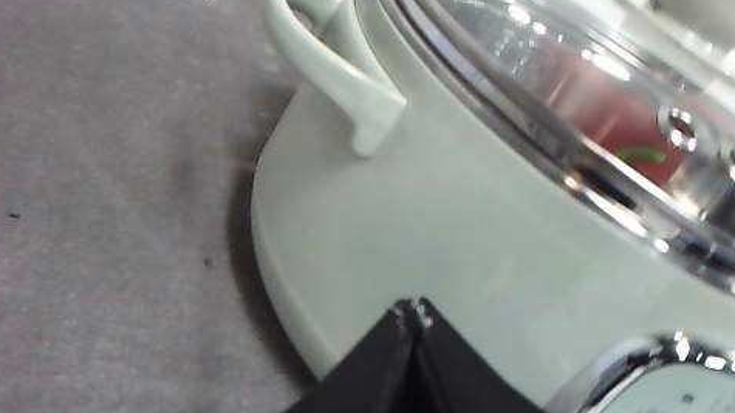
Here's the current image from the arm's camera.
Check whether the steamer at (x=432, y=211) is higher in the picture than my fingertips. yes
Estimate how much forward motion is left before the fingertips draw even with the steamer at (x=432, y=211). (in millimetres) 80
